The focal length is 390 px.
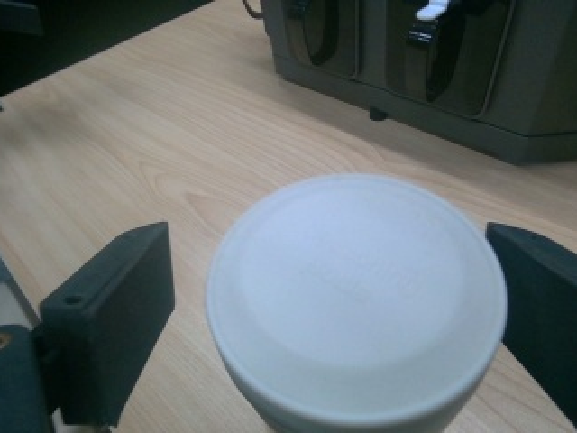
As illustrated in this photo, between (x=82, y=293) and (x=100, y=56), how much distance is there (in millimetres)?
695

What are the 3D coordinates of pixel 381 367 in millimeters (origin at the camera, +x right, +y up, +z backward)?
(19, -31, -81)

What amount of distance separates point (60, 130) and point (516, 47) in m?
0.490

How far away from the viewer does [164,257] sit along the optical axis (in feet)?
0.314

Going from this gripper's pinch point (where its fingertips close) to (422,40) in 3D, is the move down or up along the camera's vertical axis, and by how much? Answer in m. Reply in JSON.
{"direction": "up", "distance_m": 0.130}

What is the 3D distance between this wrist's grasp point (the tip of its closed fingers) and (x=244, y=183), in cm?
25.4

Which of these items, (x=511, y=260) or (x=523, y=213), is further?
(x=523, y=213)

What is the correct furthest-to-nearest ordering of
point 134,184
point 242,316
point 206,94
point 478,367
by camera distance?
1. point 206,94
2. point 134,184
3. point 242,316
4. point 478,367

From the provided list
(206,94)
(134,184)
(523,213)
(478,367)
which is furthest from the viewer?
(206,94)

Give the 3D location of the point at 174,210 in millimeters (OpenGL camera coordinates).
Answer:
(-100, 6, -343)

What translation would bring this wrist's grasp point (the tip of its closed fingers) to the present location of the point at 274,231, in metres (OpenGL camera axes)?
(-0.013, 0.002, 0.000)

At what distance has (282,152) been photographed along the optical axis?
38.5 cm

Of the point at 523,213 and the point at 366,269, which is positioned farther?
the point at 523,213

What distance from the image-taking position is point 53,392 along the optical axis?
0.066 metres

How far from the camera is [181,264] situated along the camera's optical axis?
30.2 cm

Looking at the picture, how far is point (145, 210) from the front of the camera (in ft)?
1.140

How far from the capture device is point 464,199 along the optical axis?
1.032ft

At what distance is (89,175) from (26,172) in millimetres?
87

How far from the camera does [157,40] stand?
654mm

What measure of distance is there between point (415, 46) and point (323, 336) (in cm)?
25.6

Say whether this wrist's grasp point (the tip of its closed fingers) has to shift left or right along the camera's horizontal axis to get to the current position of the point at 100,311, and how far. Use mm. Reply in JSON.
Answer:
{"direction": "left", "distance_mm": 42}

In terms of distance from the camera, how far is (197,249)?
0.309m

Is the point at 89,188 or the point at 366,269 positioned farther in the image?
the point at 89,188

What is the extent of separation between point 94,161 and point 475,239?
1.393 ft

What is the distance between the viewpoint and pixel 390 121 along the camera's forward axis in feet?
1.307

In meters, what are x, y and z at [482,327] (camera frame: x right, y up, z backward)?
(0.035, -0.020, -0.070)
